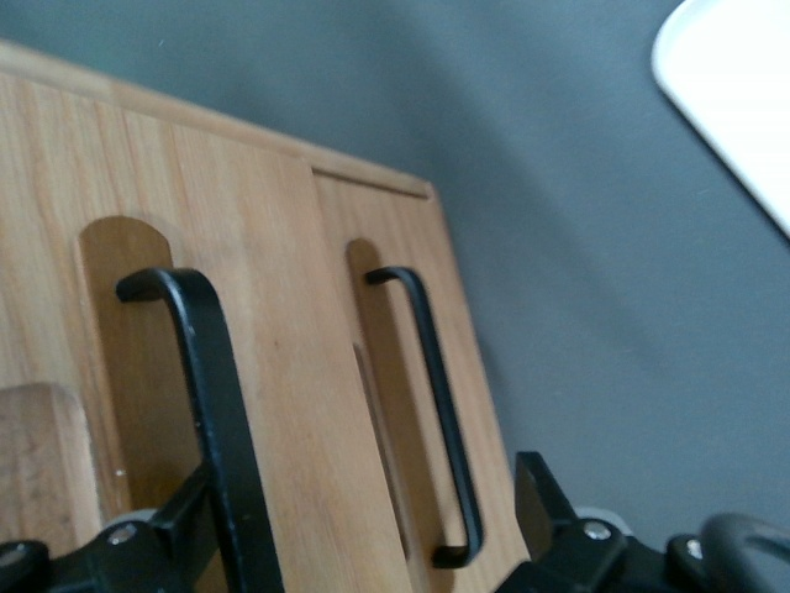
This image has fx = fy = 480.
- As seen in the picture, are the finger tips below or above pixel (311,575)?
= above
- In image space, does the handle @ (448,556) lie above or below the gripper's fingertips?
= below
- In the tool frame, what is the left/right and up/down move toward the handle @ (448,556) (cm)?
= right by 3.5; down by 9.8
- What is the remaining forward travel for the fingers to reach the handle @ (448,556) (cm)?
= 8.7
